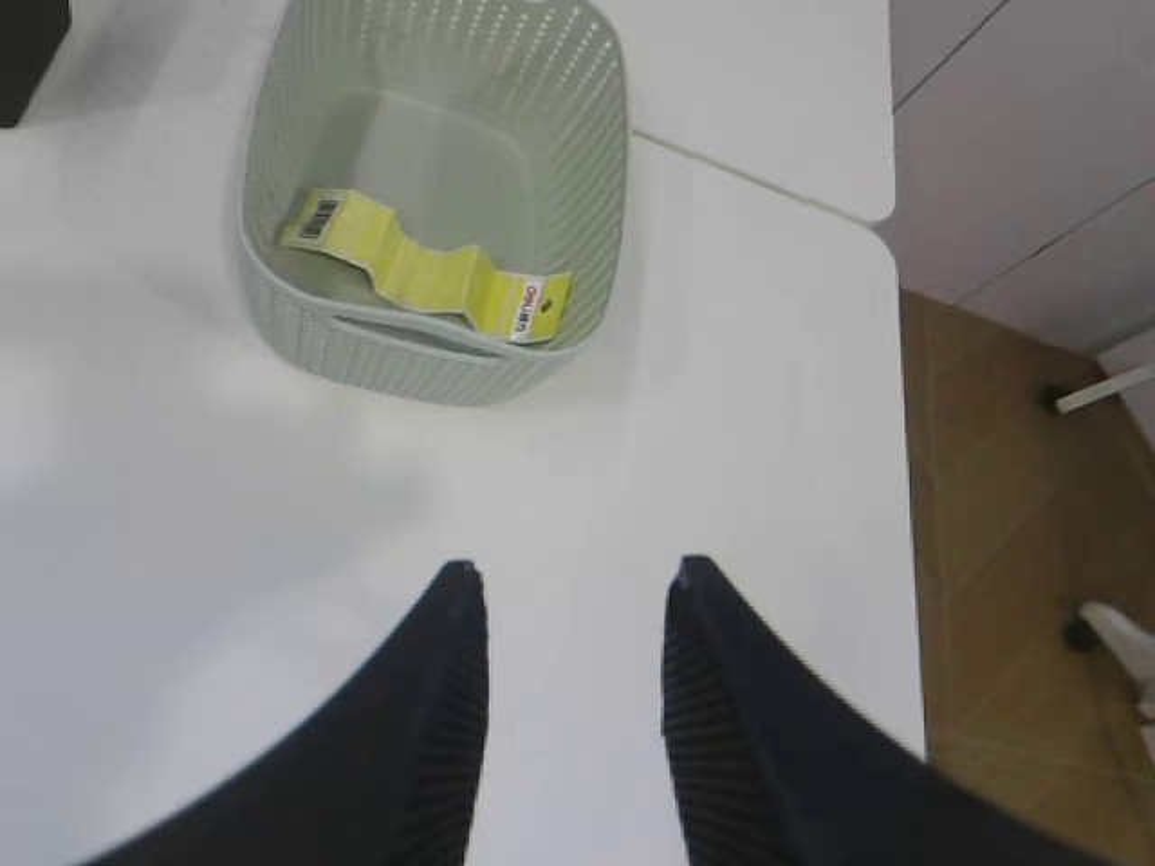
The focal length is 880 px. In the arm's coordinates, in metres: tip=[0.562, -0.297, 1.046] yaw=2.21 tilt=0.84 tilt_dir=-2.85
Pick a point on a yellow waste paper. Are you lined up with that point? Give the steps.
Yellow waste paper: pixel (425, 271)
Spot straight below the gripper: (324, 675)
Error right in the image: about 0.032 m
Error up in the image: about 0.191 m
Image right, in the arm's axes = (cos(yaw), sin(yaw)) = (cos(2.21), sin(2.21)) = (-0.597, 0.803)
Image up, in the arm's axes = (-sin(yaw), cos(yaw)) = (-0.803, -0.597)
Move = error right * image right + error up * image up = 0.032 * (-0.597, 0.803) + 0.191 * (-0.803, -0.597) = (-0.172, -0.088) m
Target = tip + move = (0.562, -0.297) + (-0.172, -0.088) = (0.390, -0.385) m
Length of the move = sqrt((-0.172)^2 + (-0.088)^2) = 0.193 m
Lined up (within 0.02 m)? 0.193 >= 0.02, so no
